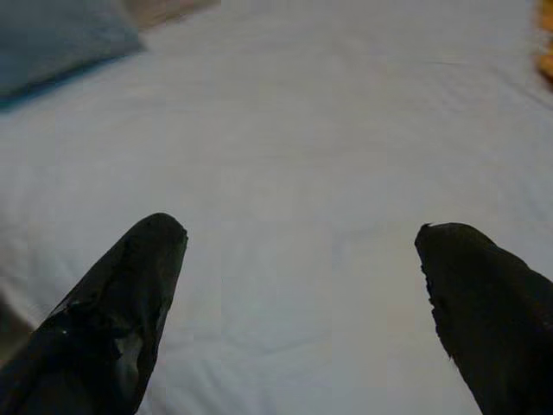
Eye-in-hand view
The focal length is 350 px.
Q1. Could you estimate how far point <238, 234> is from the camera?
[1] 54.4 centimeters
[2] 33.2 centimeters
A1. 2

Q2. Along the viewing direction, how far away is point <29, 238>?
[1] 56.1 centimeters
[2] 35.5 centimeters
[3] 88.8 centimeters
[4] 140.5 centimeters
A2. 2

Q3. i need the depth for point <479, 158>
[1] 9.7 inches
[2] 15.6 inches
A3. 2

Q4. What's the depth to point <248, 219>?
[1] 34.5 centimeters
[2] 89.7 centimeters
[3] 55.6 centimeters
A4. 1

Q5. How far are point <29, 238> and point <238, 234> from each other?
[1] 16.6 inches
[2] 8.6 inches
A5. 2

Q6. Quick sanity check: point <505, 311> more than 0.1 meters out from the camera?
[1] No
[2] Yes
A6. 1

